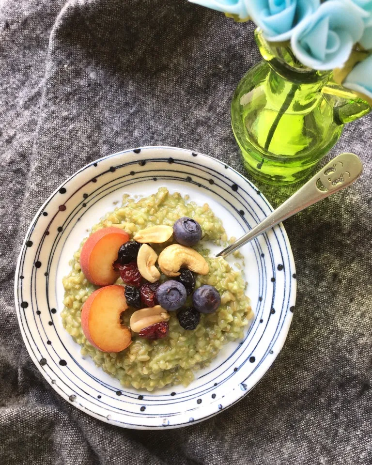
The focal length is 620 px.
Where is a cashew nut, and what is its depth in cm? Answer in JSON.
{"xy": [181, 260], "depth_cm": 32.9}
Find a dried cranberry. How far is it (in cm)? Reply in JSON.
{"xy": [155, 331], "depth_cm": 32.6}
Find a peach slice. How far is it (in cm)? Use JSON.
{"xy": [106, 319], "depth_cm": 32.8}
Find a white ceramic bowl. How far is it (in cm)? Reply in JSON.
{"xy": [67, 238], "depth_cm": 37.0}
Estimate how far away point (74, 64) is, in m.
0.400
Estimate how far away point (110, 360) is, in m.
0.339
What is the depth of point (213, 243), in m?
0.359
